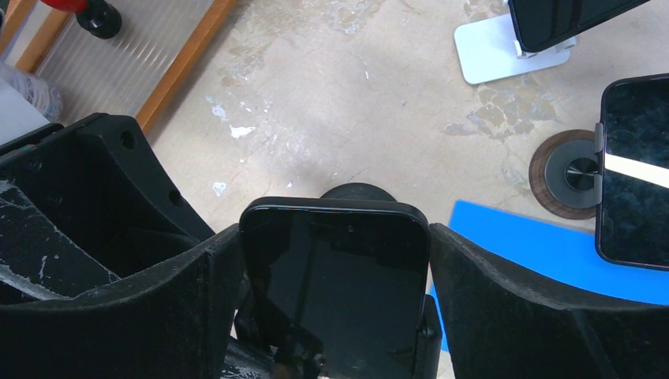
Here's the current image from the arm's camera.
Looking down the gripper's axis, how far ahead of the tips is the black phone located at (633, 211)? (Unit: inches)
2.9 in
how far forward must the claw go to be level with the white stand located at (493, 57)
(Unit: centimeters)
25.9 cm
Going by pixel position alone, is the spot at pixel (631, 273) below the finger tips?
yes
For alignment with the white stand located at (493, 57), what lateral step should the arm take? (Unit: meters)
right by 0.164 m
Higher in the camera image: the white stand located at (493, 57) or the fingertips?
the white stand located at (493, 57)
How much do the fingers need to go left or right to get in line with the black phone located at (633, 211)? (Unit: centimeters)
right by 23.2 cm
